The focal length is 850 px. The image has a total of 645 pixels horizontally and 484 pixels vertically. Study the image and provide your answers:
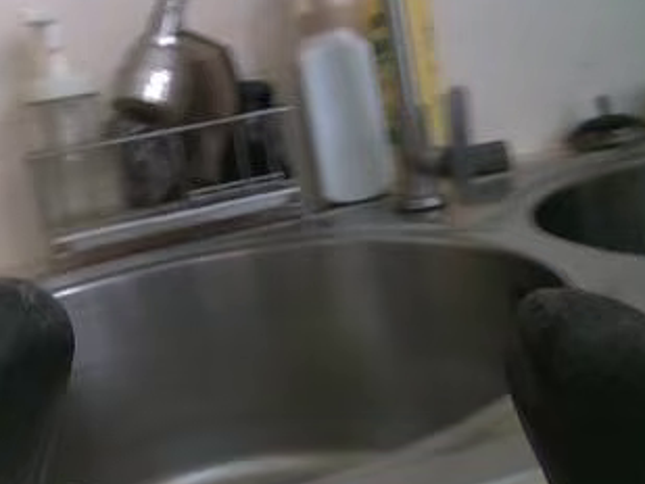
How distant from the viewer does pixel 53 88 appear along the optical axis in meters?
0.58

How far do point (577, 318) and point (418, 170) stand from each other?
51.6cm

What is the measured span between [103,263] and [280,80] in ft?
0.67

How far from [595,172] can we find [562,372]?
0.59 metres

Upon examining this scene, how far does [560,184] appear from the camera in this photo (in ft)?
2.06

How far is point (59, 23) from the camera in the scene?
2.052 ft

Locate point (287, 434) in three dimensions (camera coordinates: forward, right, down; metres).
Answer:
(0.582, -0.025, 0.132)

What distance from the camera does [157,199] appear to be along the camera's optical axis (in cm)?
61.1

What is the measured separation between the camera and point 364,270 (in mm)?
567

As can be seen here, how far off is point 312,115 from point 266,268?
5.09 inches

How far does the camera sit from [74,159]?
0.60 metres

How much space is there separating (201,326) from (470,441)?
1.169 feet

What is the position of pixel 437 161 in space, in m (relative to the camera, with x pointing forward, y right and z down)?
(0.599, 0.078, -0.057)

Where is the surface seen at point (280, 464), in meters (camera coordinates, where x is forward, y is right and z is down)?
(0.576, -0.029, 0.150)

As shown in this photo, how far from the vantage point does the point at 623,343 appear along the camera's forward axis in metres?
0.08

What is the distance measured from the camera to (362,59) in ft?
2.08

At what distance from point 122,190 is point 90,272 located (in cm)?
6.9

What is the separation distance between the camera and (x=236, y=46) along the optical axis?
665 mm
